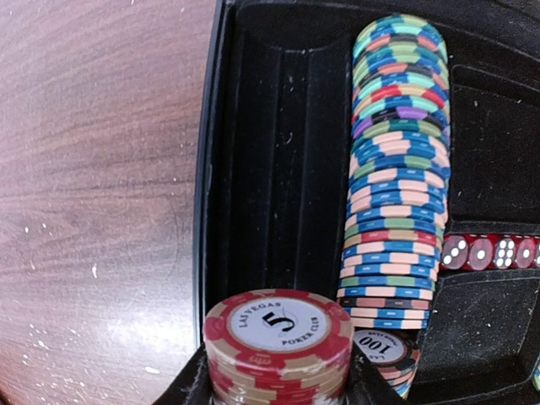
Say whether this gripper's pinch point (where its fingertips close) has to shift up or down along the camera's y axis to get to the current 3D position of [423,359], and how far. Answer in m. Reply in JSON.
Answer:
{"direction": "down", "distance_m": 0.032}

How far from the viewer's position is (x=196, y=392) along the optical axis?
2.39 inches

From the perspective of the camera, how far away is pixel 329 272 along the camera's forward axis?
123 millimetres

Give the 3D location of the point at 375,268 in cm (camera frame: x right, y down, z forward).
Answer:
(3.5, 2.3, 9.1)

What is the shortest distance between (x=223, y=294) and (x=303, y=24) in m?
0.116

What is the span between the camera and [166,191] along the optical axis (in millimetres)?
134

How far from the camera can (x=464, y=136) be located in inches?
4.59

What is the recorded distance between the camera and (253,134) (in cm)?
11.8

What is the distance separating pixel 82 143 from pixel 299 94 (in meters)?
0.122

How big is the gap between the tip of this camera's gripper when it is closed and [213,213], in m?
0.056

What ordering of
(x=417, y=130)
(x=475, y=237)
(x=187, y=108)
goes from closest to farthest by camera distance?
(x=417, y=130)
(x=475, y=237)
(x=187, y=108)

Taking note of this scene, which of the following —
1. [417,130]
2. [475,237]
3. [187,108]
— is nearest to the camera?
[417,130]

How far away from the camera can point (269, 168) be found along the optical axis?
123 mm

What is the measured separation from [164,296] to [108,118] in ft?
0.330

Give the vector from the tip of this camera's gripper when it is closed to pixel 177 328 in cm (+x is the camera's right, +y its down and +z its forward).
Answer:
(-5.4, 1.5, 4.6)

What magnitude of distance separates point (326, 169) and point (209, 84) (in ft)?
0.191

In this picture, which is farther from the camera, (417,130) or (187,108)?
(187,108)

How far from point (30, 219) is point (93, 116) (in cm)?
8.5

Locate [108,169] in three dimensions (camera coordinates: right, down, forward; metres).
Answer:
(-0.089, -0.017, 0.135)

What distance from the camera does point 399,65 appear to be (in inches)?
3.34

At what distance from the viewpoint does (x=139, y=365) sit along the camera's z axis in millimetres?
143

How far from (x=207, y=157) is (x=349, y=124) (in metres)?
0.055

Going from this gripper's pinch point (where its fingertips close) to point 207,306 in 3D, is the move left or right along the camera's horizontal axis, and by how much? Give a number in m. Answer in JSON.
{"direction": "left", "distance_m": 0.028}

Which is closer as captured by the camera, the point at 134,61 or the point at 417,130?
the point at 417,130

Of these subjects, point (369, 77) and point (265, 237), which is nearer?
point (369, 77)

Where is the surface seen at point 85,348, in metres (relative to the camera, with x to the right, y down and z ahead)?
(-0.126, 0.099, 0.145)

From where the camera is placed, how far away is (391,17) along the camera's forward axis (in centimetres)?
8.4
